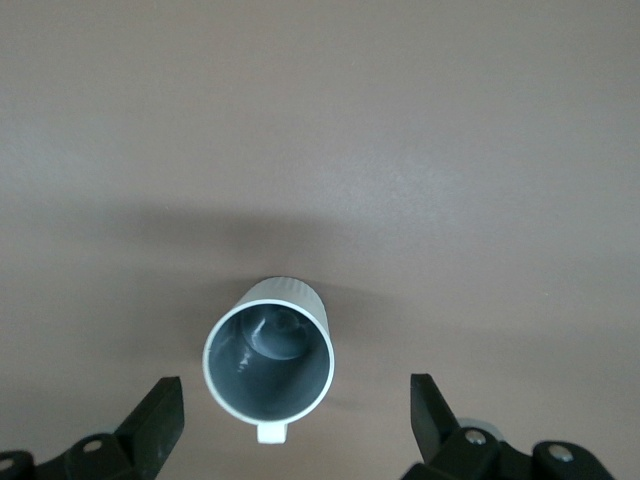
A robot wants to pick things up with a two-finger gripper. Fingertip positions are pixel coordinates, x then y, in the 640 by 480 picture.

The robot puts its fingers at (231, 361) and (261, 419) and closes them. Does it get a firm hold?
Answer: No

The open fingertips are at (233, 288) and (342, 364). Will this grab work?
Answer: Yes

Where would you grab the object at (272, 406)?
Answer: [[229, 291], [343, 361]]

